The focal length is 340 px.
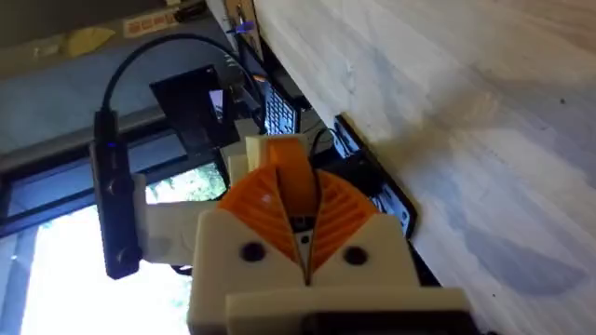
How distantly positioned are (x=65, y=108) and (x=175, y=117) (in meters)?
1.299

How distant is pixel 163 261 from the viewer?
0.316 m

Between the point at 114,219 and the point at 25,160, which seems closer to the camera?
the point at 114,219

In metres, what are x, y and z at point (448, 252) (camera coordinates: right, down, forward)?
(0.154, 0.095, 0.358)

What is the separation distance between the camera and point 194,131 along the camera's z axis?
2.407 meters

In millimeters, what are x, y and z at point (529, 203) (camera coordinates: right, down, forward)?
(153, 28, 230)

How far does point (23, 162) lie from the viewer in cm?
297.9

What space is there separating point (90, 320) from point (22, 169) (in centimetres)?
146.6

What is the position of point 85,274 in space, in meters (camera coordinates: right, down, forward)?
(-1.799, 0.927, 2.821)

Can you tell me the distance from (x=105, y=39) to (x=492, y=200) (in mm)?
3160

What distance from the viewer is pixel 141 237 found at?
0.316 m

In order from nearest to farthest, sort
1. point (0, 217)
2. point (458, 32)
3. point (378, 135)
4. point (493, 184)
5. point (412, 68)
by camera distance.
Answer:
point (458, 32), point (493, 184), point (412, 68), point (378, 135), point (0, 217)

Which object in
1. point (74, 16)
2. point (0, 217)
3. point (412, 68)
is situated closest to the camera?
point (412, 68)

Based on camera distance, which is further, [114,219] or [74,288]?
[74,288]

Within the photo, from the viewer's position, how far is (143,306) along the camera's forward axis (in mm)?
2755

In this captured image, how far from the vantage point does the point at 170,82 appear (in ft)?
6.763

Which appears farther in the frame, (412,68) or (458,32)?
(412,68)

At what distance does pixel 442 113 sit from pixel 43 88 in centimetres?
326.0

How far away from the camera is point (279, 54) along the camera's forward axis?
0.732 m

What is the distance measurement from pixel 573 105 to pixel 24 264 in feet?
12.053

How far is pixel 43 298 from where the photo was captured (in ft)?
8.875

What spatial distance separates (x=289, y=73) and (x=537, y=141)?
560 millimetres

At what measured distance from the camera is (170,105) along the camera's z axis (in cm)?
218.5
